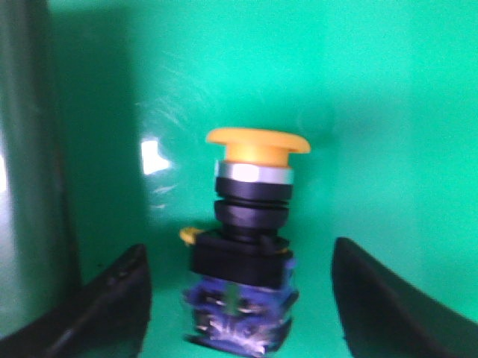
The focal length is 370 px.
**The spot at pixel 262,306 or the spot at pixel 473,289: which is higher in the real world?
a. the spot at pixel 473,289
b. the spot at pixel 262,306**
b

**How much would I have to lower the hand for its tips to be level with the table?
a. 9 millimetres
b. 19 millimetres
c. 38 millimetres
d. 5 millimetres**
c

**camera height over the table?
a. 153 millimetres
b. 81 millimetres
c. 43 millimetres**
a

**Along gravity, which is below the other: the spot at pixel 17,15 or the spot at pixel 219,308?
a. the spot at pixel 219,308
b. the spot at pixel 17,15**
a

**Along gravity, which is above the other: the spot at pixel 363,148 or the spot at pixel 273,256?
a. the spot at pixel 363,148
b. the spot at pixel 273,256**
b

